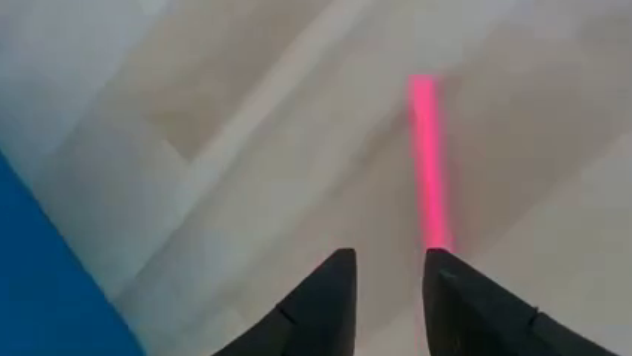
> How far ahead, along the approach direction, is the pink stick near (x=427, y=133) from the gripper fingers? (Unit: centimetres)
5.3 centimeters
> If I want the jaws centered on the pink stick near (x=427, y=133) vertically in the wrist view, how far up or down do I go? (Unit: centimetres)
2.1 centimeters up
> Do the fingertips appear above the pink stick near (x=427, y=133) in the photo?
no
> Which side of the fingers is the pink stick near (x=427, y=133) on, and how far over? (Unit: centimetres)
1.5 centimeters to the right
